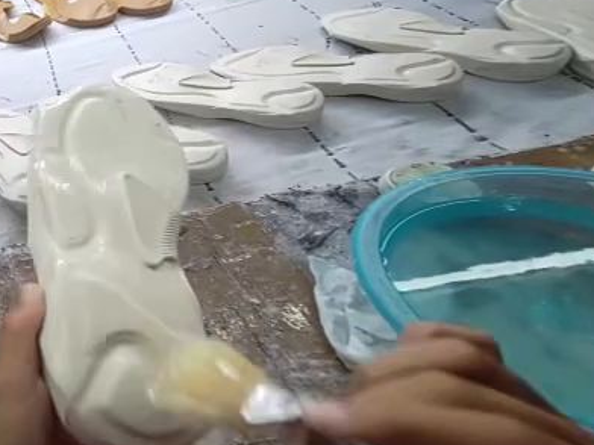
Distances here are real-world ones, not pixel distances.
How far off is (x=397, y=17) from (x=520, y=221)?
0.43 m

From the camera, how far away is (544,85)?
719 millimetres

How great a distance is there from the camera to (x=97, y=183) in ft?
0.76

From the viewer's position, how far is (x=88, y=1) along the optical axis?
77.1 cm

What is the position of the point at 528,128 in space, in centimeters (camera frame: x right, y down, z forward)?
(19.8, -13.0, 67.3)

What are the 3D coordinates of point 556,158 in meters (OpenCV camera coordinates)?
(0.191, -0.080, 0.602)

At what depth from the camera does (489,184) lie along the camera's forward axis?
0.52 meters

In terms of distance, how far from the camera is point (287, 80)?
64.4 cm

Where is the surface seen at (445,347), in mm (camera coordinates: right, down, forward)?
(35, 45, 197)

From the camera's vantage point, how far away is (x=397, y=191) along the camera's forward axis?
1.438 feet

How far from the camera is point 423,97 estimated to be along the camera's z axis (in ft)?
2.21

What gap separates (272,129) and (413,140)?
125mm

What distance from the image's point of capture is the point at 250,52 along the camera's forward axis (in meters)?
0.71

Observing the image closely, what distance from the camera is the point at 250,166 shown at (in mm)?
580
